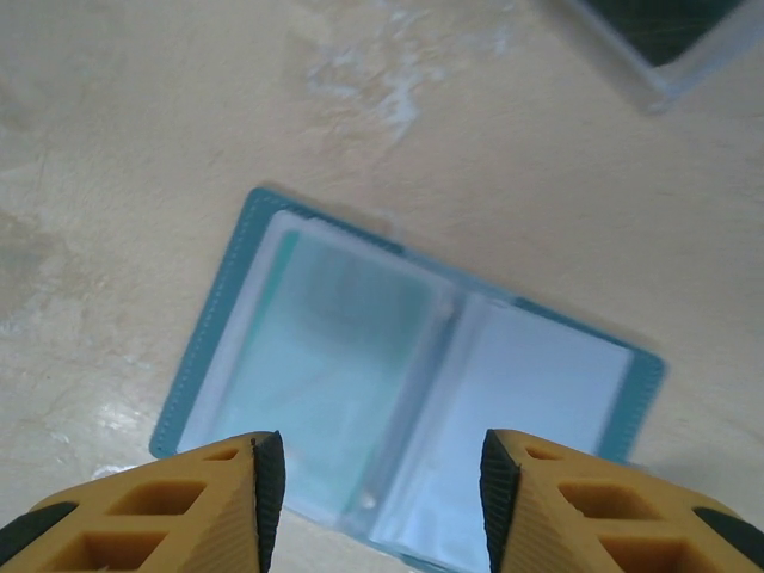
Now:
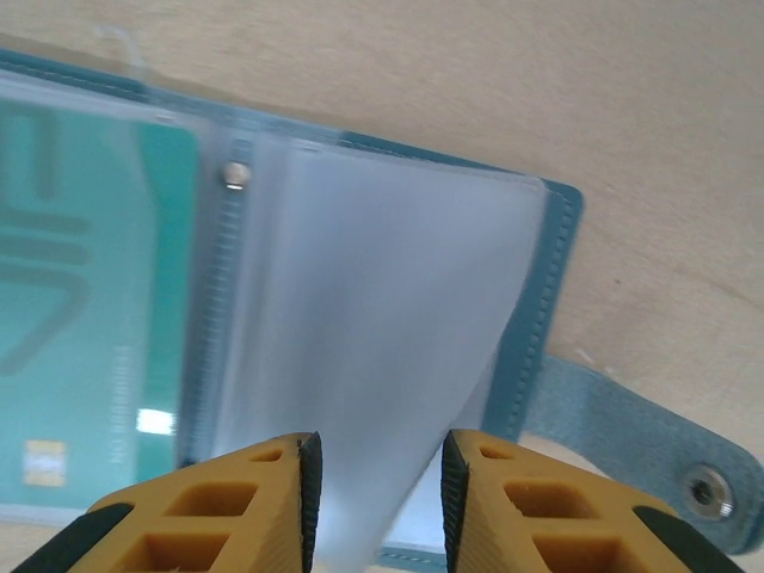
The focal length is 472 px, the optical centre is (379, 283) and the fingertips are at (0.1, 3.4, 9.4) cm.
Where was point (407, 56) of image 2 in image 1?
[563, 254]
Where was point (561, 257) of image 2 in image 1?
[646, 402]
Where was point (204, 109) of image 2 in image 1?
[438, 268]
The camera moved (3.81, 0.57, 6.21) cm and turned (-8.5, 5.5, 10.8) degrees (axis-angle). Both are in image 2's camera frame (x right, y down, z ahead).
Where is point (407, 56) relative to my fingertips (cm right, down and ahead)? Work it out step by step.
Same point in image 1: (563, 254)
Lens distortion: small
With the camera's turn undone = (563, 254) rotated by (8.5, -5.5, -10.8) degrees = (502, 155)
Parallax in y = 155 - 56 = 99 px
Pixels from centre = 155 - 283 = -128 px
Depth = (focal length * move down - pixels from centre * move ahead) / parallax = (472 * 0.57 - (-128) * 6.21) / 99 = (269.04 - (-794.88)) / 99 = 1063.92 / 99 = 10.7 cm
Right of the camera = (x - centre x) * depth / focal length = (407 - 379) * 10.7 / 472 = 0.6 cm
Down from the camera = (y - centre y) * depth / focal length = (56 - 283) * 10.7 / 472 = -5.1 cm
From the fingertips = (right, down, depth) - fingertips = (0.6, -5.1, 10.7) - (0.1, 3.4, 9.4) = (0.5, -8.5, 1.3) cm
Between the fingers? no
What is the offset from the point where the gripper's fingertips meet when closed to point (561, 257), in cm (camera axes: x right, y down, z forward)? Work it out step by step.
Same point in image 1: (646, 402)
Lens distortion: small, but there's too little parallax to triangulate reliably
Estimated depth: about 11.4 cm
Right of the camera = (x - centre x) * depth / focal length = (561 - 379) * 11.4 / 472 = 4.4 cm
Down from the camera = (y - centre y) * depth / focal length = (257 - 283) * 11.4 / 472 = -0.6 cm
From the fingertips = (right, down, depth) - fingertips = (4.4, -0.6, 11.4) - (0.1, 3.4, 9.4) = (4.3, -4.0, 2.0) cm
Between the fingers? no
